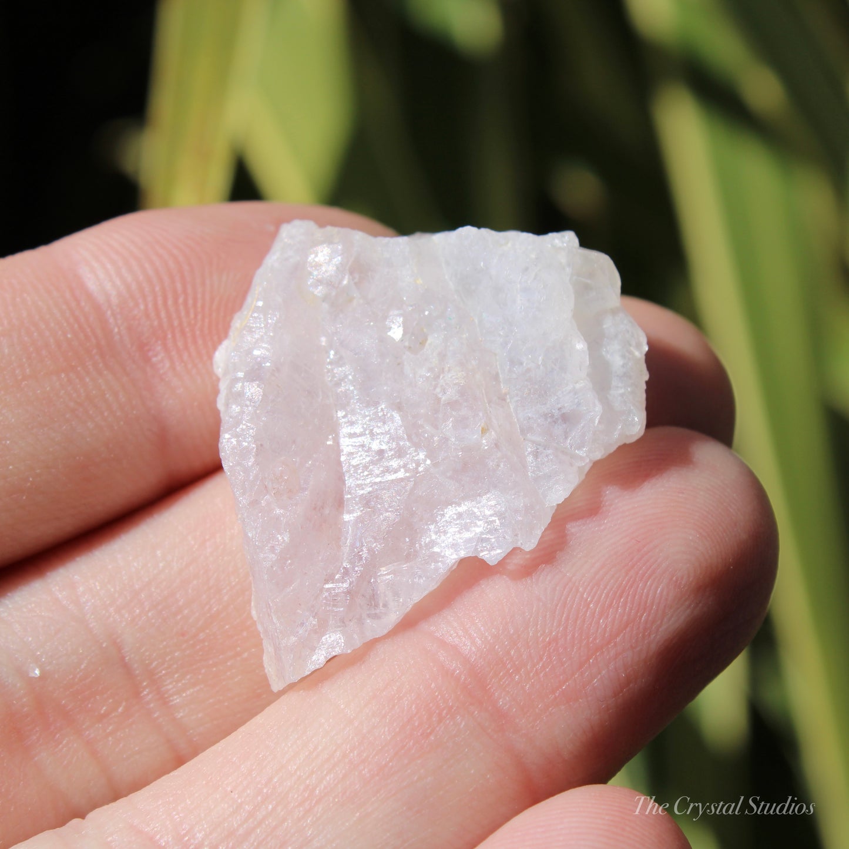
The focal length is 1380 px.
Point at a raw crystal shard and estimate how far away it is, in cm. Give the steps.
Position in the image: (412, 415)
Opposite edges: (252, 574), (581, 249)
Apparent span = sqrt((581 - 252)^2 + (574 - 249)^2) = 462 px
Actual span: about 3.4 cm
Depth = focal length * actual span / apparent span = 1380 * 3.4 / 462 = 10.2 cm
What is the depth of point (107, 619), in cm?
10.4
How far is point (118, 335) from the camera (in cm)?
10.9
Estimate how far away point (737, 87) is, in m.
0.145
